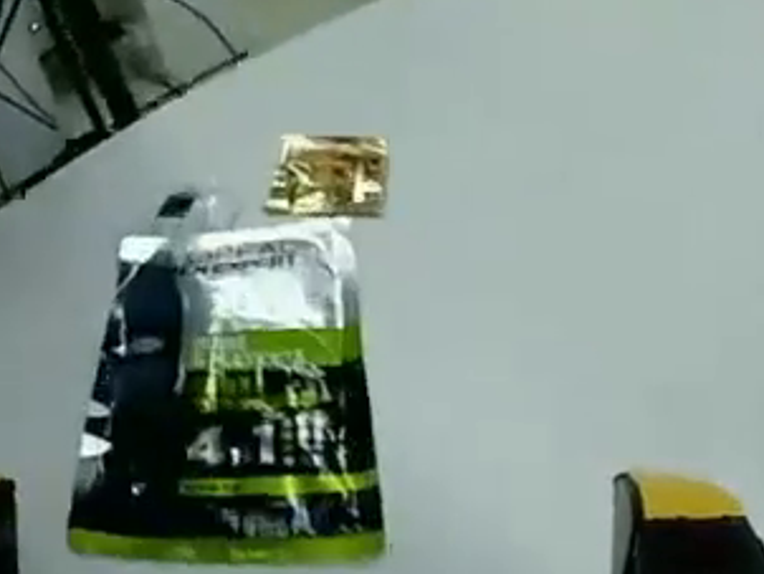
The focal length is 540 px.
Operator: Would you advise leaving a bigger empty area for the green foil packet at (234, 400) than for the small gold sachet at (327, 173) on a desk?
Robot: yes
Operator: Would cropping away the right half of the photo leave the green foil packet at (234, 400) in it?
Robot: yes
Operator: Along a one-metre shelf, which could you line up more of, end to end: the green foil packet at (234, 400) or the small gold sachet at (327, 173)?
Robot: the small gold sachet
